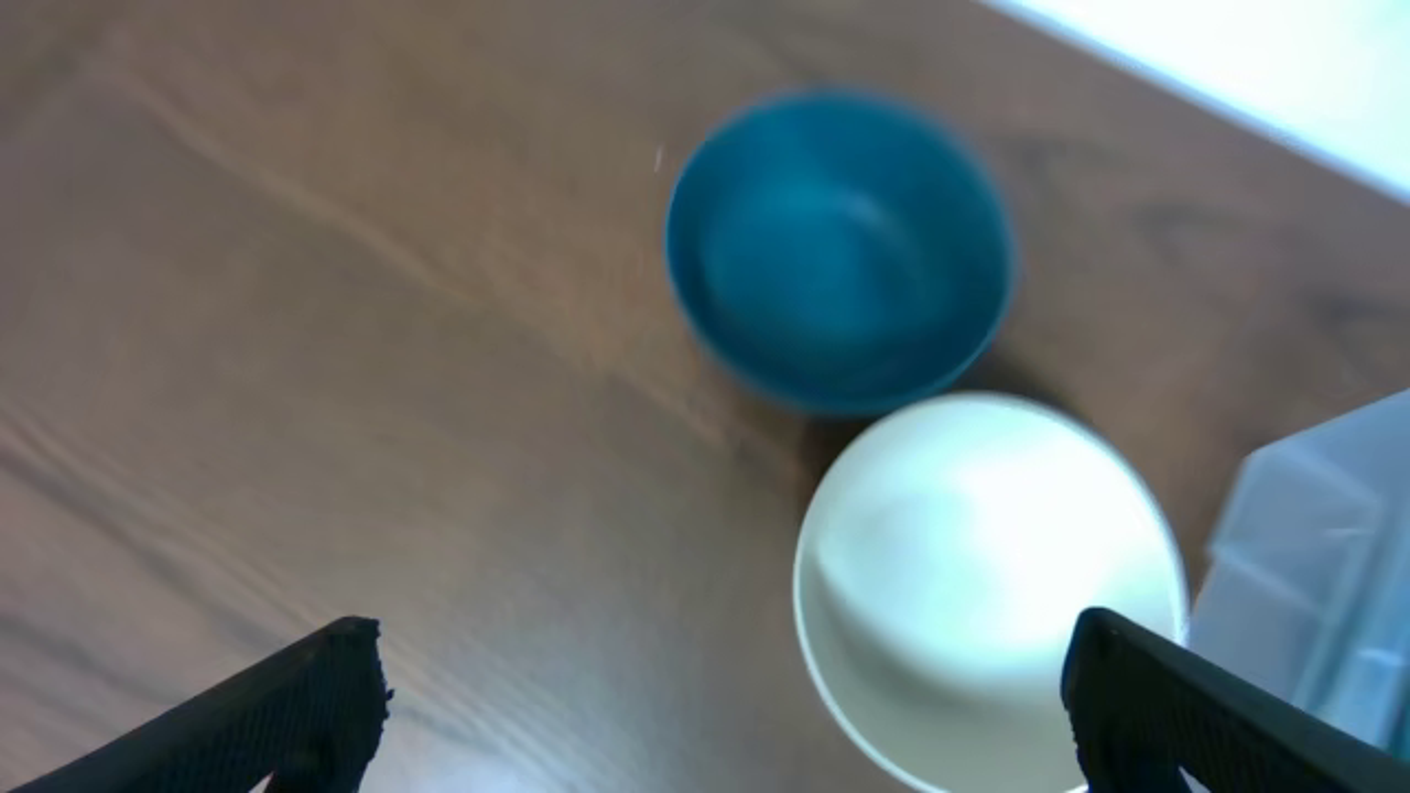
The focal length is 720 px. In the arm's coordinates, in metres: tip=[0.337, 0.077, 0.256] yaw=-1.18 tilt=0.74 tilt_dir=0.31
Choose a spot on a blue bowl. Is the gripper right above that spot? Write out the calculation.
Blue bowl: pixel (840, 252)
Where the gripper would land: (665, 617)
Error right in the picture ~ 0.094 m
Error up in the picture ~ 0.200 m
Picture right, in the arm's axes = (cos(yaw), sin(yaw)) = (cos(-1.18), sin(-1.18)) = (0.381, -0.925)
Picture up, in the arm's axes = (-sin(yaw), cos(yaw)) = (0.925, 0.381)
Move = error right * picture right + error up * picture up = 0.094 * (0.381, -0.925) + 0.200 * (0.925, 0.381) = (0.221, -0.011) m
Target = tip + move = (0.337, 0.077) + (0.221, -0.011) = (0.558, 0.066) m
Distance to move = sqrt(0.221**2 + (-0.011)**2) = 0.221 m
Lined up (within 0.02 m)? 0.221 >= 0.02, so no
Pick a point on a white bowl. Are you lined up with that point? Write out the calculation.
White bowl: pixel (985, 529)
Where the gripper would land: (665, 617)
Error right in the picture ~ 0.164 m
Error up in the picture ~ 0.045 m
Picture right, in the arm's axes = (cos(yaw), sin(yaw)) = (cos(-1.18), sin(-1.18)) = (0.381, -0.925)
Picture up, in the arm's axes = (-sin(yaw), cos(yaw)) = (0.925, 0.381)
Move = error right * picture right + error up * picture up = 0.164 * (0.381, -0.925) + 0.045 * (0.925, 0.381) = (0.104, -0.135) m
Target = tip + move = (0.337, 0.077) + (0.104, -0.135) = (0.441, -0.058) m
Distance to move = sqrt(0.104**2 + (-0.135)**2) = 0.170 m
Lined up (within 0.02 m)? 0.170 >= 0.02, so no
